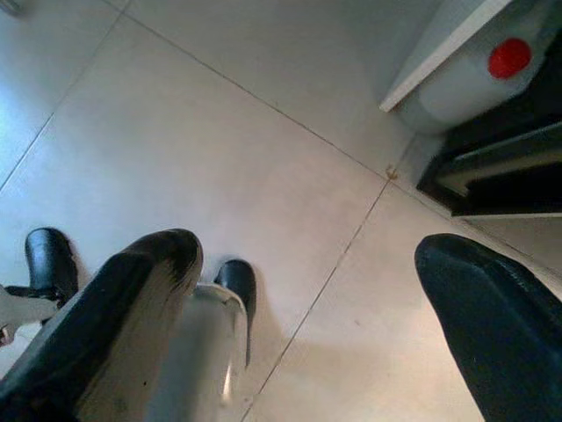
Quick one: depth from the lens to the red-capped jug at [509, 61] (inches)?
Estimated at 17.0 inches.
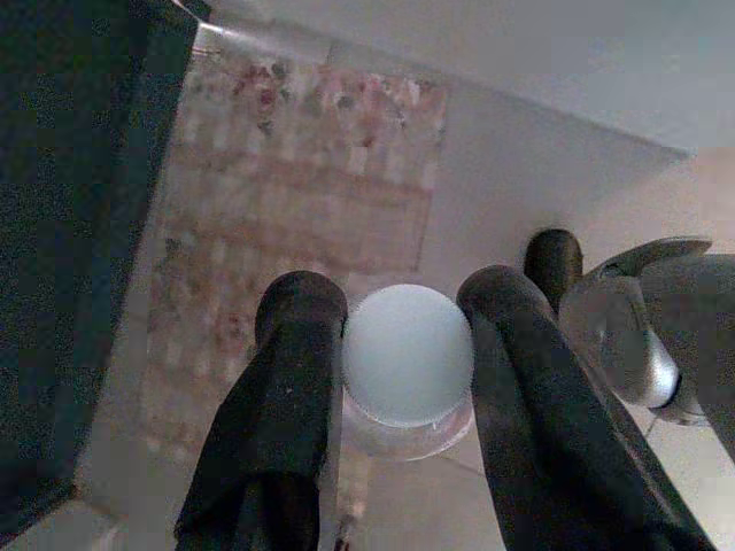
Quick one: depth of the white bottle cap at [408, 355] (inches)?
Estimated at 3.6 inches.
